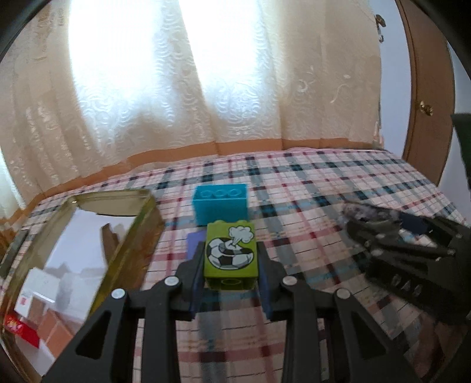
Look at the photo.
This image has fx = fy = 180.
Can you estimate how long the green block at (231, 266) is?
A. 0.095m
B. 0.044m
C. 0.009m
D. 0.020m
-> B. 0.044m
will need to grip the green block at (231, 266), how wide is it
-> 0.030m
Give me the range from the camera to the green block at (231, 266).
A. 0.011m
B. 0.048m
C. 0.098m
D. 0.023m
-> C. 0.098m
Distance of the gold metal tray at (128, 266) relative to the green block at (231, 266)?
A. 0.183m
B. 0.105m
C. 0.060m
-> B. 0.105m
